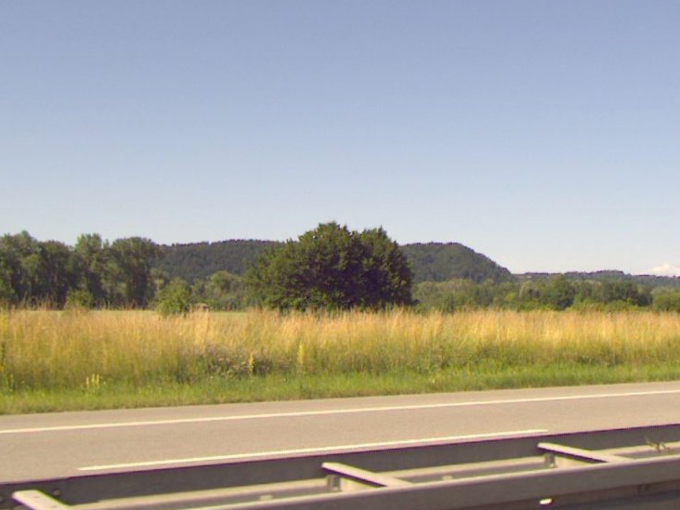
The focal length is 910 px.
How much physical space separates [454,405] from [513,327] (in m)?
13.4

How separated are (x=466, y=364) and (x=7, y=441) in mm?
15181

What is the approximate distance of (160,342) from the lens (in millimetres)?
20386

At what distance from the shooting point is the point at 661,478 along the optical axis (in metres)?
4.37

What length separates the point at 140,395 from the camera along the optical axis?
15.6 m

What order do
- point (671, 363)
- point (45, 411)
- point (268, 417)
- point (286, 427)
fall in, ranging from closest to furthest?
point (286, 427), point (268, 417), point (45, 411), point (671, 363)

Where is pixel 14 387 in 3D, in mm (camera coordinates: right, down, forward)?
(-6399, 2523, 17748)

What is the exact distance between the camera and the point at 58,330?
19814 millimetres

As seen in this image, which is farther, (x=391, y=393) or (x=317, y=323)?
(x=317, y=323)

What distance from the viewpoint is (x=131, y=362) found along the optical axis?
19.7m

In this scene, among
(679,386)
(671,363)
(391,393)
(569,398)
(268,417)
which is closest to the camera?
(268,417)

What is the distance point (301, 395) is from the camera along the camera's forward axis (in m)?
15.6

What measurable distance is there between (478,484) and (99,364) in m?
16.8

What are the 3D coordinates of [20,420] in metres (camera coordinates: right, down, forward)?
(-4.18, 2.08, 11.80)

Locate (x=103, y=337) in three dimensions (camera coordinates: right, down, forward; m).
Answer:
(-5.25, 1.76, 20.11)

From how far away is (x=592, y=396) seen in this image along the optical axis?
15.0m

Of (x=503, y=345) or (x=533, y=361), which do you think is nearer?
(x=533, y=361)

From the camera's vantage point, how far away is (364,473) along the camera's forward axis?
373cm

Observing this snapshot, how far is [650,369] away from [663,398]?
8.13 m

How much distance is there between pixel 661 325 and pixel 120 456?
24616 mm

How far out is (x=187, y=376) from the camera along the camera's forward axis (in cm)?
1970

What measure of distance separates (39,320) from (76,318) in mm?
882

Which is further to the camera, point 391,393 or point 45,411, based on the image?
point 391,393
